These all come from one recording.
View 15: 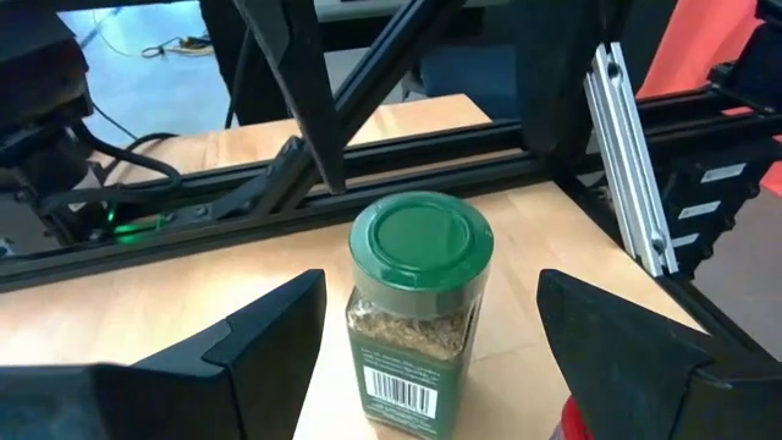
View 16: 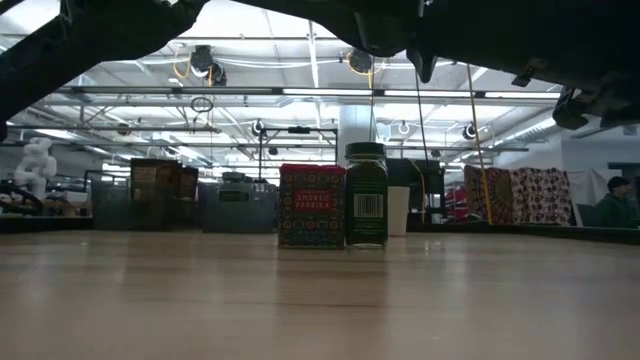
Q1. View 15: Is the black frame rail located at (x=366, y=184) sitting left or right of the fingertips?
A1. In the photo, the black frame rail located at (x=366, y=184) is found to the left of the gripper.

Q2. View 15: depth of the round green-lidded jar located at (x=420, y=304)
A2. From where the picture was taken, the round green-lidded jar located at (x=420, y=304) is about 111mm away.

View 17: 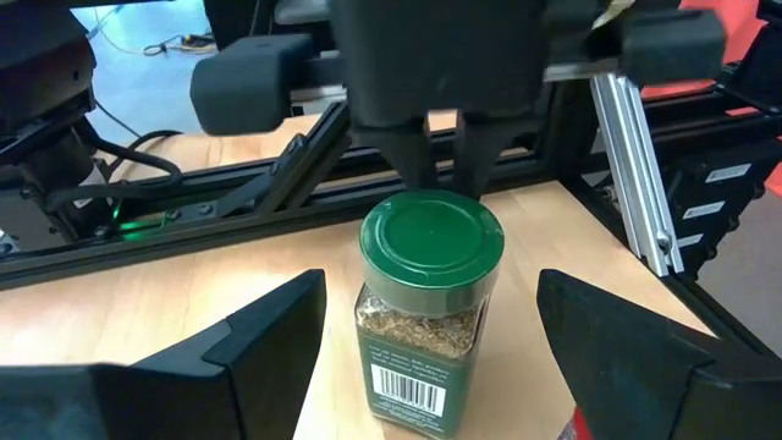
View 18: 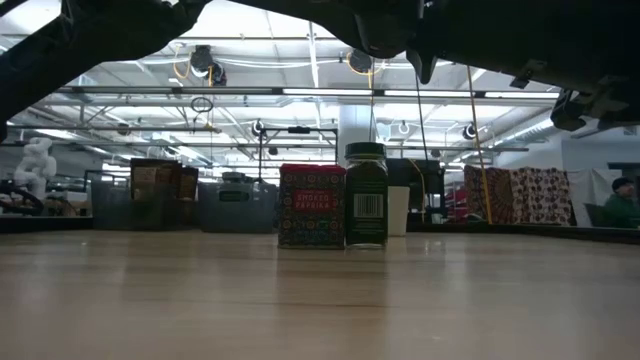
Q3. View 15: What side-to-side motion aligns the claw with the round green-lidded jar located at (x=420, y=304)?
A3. The side-to-side move that centers the gripper on the round green-lidded jar located at (x=420, y=304) is 3mm to the left.

